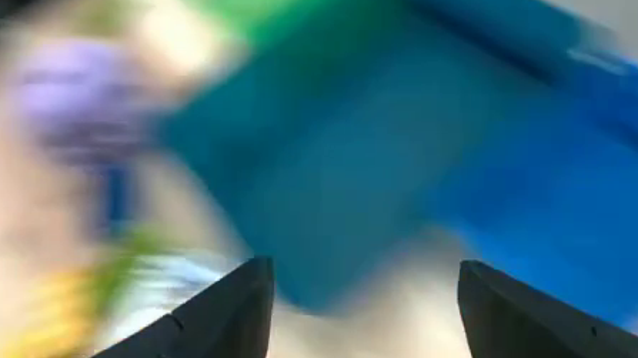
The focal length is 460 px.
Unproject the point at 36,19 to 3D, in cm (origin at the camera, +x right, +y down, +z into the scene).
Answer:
(-33.5, -18.9, 55.7)

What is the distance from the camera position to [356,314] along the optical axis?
295mm

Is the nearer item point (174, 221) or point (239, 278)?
point (239, 278)

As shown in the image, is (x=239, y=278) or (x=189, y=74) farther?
(x=189, y=74)

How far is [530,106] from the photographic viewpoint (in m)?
0.339

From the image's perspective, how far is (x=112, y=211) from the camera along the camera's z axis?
0.378m

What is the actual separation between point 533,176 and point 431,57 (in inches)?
5.37

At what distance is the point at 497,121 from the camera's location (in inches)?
13.41

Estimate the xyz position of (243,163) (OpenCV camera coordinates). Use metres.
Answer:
(-0.061, -0.012, 0.378)

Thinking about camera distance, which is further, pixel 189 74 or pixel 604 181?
pixel 189 74

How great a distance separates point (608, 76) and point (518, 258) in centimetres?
12.4

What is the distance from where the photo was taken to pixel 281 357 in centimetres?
29.2

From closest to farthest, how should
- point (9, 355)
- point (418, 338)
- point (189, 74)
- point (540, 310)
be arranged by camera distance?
point (540, 310)
point (418, 338)
point (9, 355)
point (189, 74)

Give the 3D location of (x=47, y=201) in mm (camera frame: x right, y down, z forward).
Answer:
(-238, 20, 406)

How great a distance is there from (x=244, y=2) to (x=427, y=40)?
17.6 centimetres

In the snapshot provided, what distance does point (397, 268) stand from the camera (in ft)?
0.996

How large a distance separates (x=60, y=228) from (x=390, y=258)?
27.6cm

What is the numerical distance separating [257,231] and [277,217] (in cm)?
1.8

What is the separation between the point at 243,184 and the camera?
36.8cm

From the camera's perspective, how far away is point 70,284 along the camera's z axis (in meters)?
0.334

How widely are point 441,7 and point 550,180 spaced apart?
0.556ft

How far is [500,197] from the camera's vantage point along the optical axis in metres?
0.293

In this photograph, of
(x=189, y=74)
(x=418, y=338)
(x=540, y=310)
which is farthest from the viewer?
(x=189, y=74)
